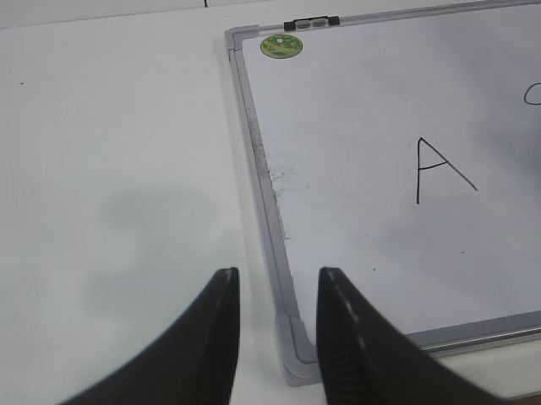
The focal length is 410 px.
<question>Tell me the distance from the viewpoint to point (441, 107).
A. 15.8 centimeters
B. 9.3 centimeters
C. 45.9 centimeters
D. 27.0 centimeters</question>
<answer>C.</answer>
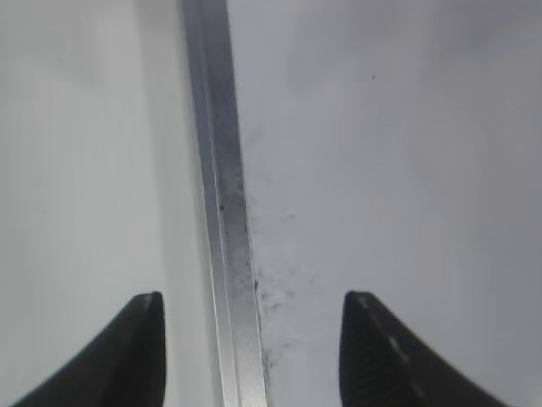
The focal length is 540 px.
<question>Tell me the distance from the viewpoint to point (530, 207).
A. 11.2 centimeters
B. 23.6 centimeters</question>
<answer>B.</answer>
